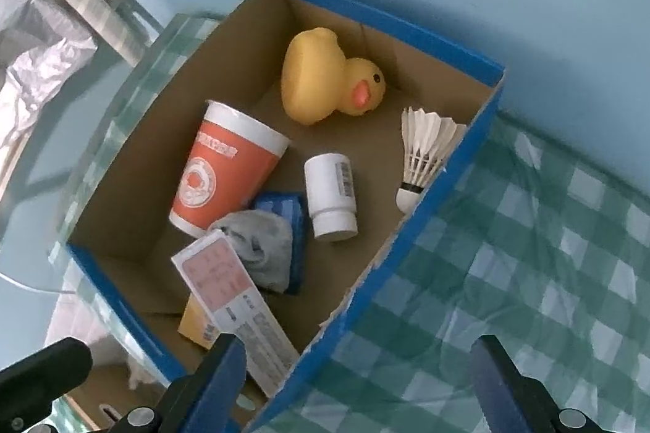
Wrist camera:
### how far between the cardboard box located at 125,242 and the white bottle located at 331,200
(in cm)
About 19.7 centimeters apart.

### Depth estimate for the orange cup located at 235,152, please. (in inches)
Estimated at 10.4 inches.

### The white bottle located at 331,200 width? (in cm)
3.7 centimeters

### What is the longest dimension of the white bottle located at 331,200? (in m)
It's about 0.068 meters long.

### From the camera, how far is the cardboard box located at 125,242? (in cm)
The cardboard box located at 125,242 sits about 29.5 centimeters away.

